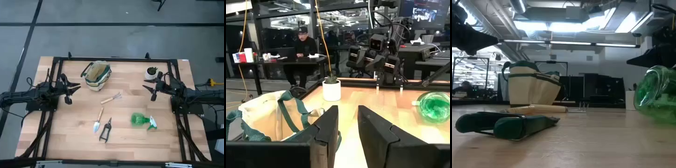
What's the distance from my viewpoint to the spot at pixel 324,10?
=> 344 centimetres
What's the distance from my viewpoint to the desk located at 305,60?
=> 223 centimetres
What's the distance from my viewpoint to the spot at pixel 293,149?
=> 3 centimetres
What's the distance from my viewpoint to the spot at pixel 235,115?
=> 22 centimetres
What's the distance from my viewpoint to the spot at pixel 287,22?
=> 367 centimetres
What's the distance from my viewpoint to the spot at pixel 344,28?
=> 347 centimetres
